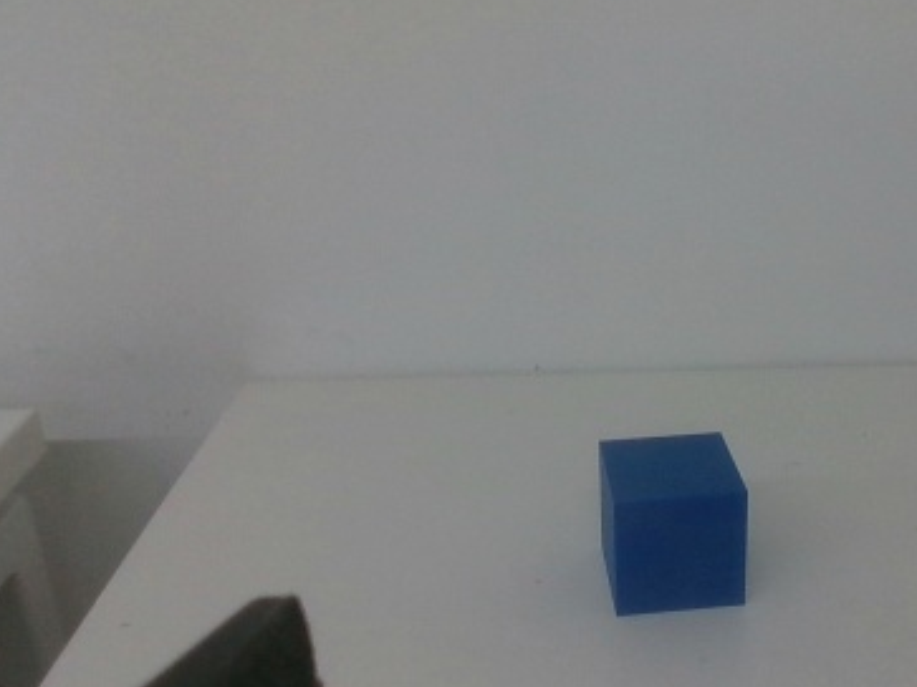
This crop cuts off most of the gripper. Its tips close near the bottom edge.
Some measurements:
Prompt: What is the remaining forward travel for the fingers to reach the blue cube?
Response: 12.0 inches.

